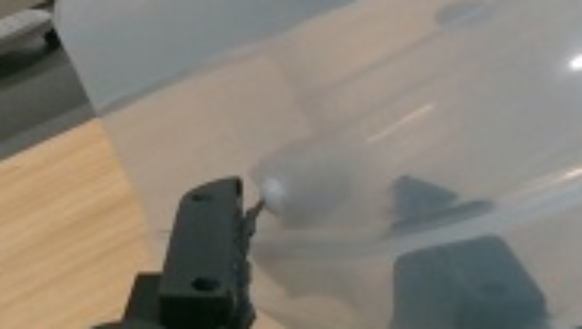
Prompt: Find the distance between the point at (433, 237) and the point at (7, 292). I need it in cm. Write numbers in words.
Response: thirty-four centimetres

Prompt: Estimate the true distance between the point at (110, 55) and the point at (43, 107). I need it in cm. Write numbers in words.
Response: one hundred fifty-nine centimetres

Prompt: Compute the depth of the point at (372, 282) in camera coordinates. I need it in cm. Write numbers in words.
Response: nine centimetres

Prompt: Would the point at (433, 237) be farther from the viewpoint than the point at (110, 55)?
Response: no

